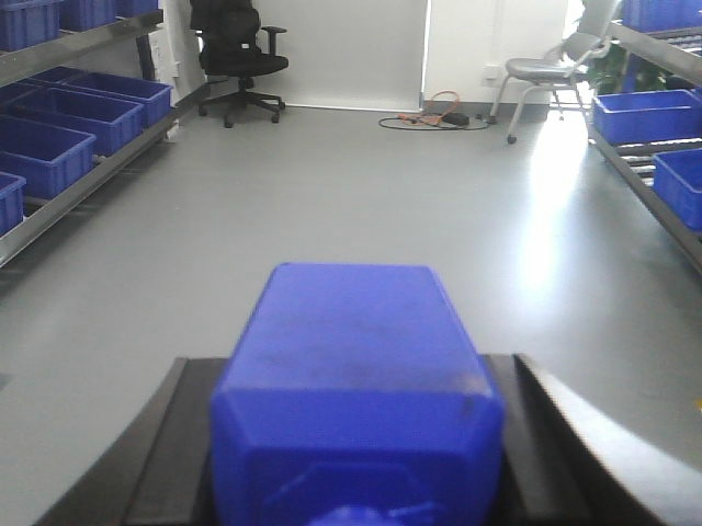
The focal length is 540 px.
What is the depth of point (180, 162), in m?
3.153
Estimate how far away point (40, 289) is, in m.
1.947
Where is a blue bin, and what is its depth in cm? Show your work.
Pixel: (357, 402)
Edges: (213, 395), (498, 395)
Span in pixels = 498 - 213 = 285 px
Physical span ≈ 3.9 cm
Distance = focal length * physical span / span in pixels = 540 * 3.9 / 285 = 7.4 cm
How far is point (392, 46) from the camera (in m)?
3.813
